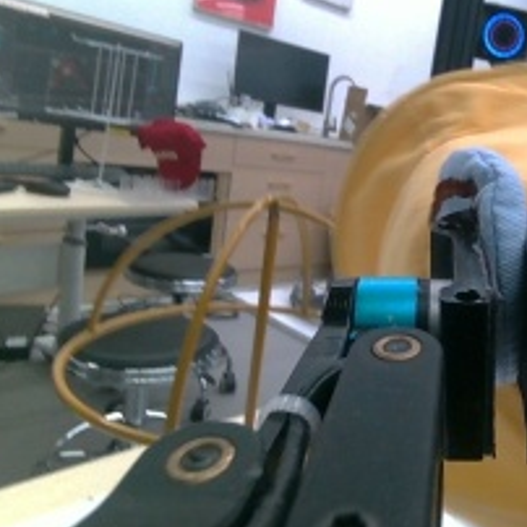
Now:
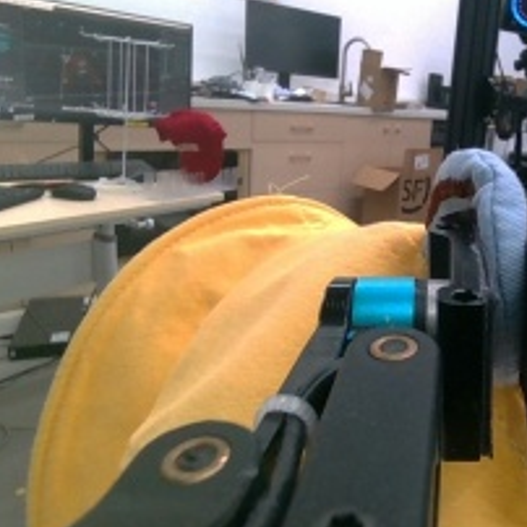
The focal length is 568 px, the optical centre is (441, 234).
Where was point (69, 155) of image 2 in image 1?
[47, 158]
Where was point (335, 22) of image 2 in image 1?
[323, 59]
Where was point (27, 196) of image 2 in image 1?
[0, 187]
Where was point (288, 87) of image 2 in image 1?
[273, 116]
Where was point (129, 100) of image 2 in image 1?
[113, 107]
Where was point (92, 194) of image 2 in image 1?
[66, 191]
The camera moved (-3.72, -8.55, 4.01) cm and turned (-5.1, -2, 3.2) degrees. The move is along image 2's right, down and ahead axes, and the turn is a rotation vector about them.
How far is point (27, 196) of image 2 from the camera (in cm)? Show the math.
Match in image 1: (0, 187)
Lens distortion: too large to triangulate
Depth by eye ≈ 134.0 cm
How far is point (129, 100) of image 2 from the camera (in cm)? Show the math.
Match in image 1: (113, 107)
Lens distortion: small
Without the rotation = (113, 107) rotated by (5.1, 2, -3.2) degrees = (124, 74)
Shift in y = 74 - 100 = -26 px
Pixels from centre = 74 - 234 = -160 px
Depth = (focal length * move down - pixels from centre * move ahead) / shift = (568 * (-8.55) - (-160) * 4.01) / (-26) = (-4856.4 - (-641.6)) / (-26) = -4214.8 / (-26) = 162.1 cm
